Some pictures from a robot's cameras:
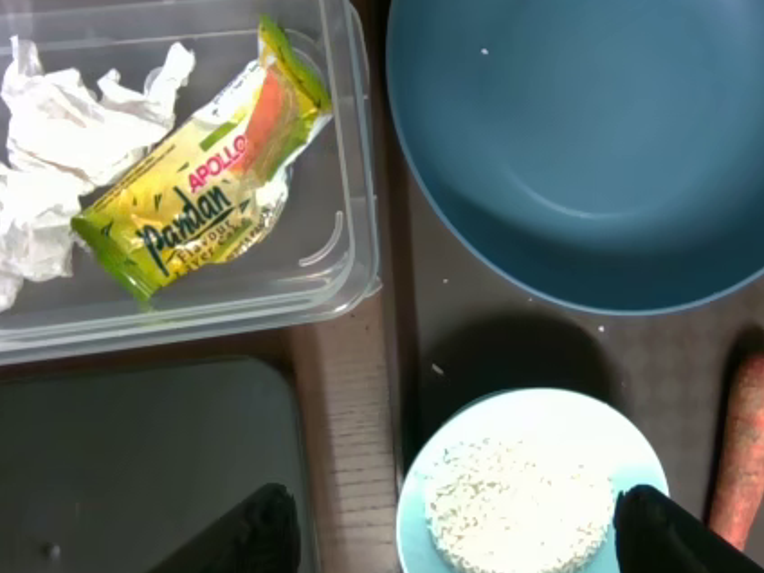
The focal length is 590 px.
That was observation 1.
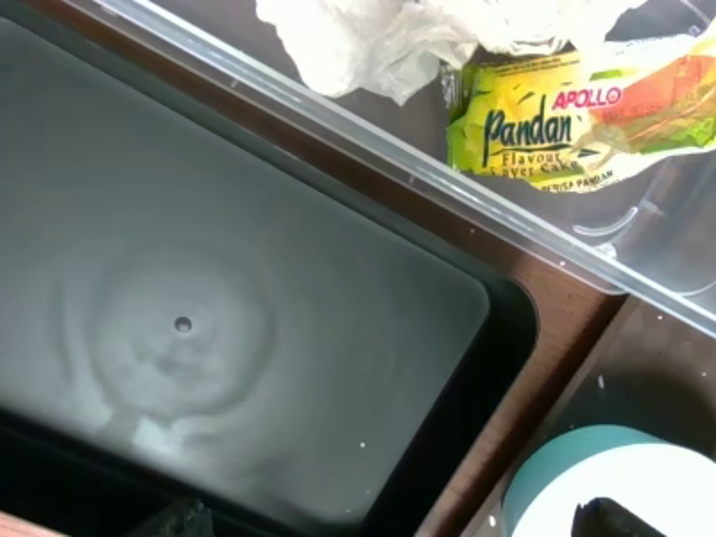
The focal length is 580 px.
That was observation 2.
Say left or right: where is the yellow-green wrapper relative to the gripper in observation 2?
Right.
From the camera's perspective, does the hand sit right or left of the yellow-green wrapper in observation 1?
Right.
